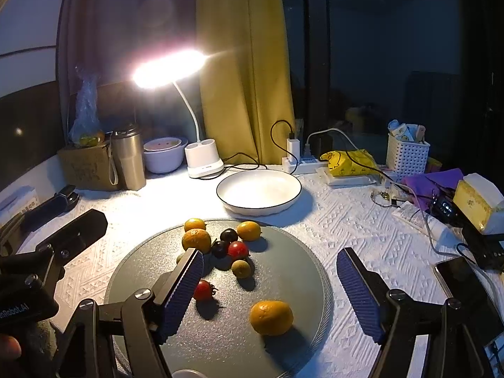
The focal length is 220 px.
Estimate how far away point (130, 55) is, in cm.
47.9
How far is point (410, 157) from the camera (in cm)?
46.2
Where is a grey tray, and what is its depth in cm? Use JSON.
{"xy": [215, 342], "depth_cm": 18.7}
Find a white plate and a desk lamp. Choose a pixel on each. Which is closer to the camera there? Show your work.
White plate: pixel (254, 192), depth ≈ 47.8 cm
Desk lamp: pixel (160, 72), depth ≈ 38.0 cm
Depths: 38.0 < 47.8
Closer: desk lamp
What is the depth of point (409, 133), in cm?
46.0
